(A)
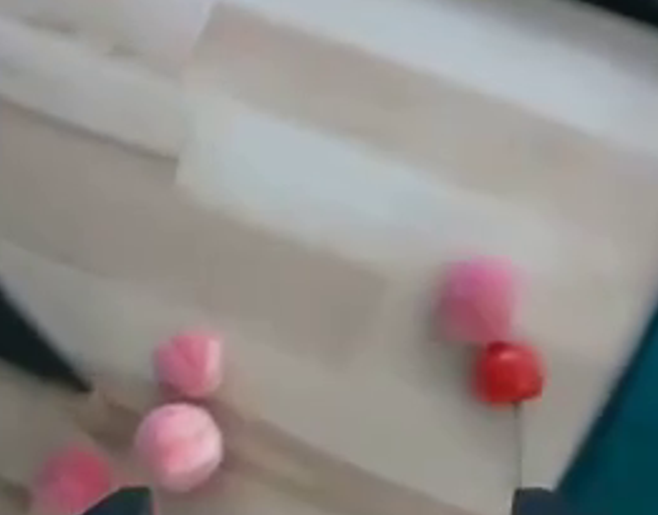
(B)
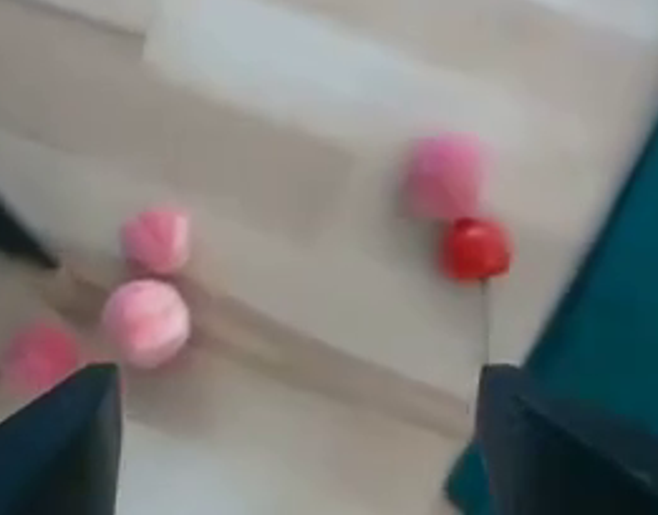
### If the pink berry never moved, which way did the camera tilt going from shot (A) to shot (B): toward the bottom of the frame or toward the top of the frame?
toward the bottom of the frame

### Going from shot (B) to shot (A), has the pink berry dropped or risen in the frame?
dropped

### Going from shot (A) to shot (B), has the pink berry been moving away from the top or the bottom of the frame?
the bottom

